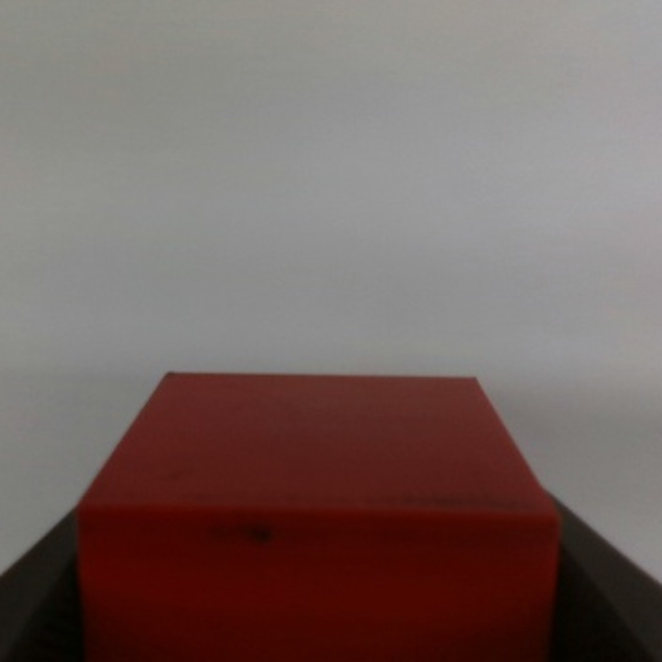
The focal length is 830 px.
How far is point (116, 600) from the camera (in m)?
0.09
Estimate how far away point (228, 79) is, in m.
0.19
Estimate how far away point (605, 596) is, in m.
0.08
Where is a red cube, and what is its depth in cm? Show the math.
Location: (319, 517)
Opposite edges: (78, 517), (558, 517)
Size in the image = 558 - 78 = 480 px
Real size ≈ 5.6 cm
Distance from the camera = focal length × real size / size in the image = 830 × 5.6 / 480 = 9.7 cm
